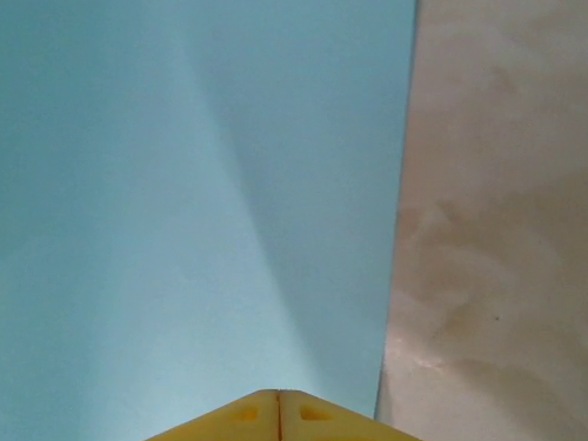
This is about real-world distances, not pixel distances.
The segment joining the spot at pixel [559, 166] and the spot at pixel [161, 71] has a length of 12 cm.
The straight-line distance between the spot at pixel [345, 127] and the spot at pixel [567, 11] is 5 cm.
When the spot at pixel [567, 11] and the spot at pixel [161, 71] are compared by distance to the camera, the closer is the spot at pixel [567, 11].
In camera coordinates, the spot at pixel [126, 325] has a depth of 18 cm.
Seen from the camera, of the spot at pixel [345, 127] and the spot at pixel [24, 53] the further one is the spot at pixel [24, 53].
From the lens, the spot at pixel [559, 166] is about 8 cm away.
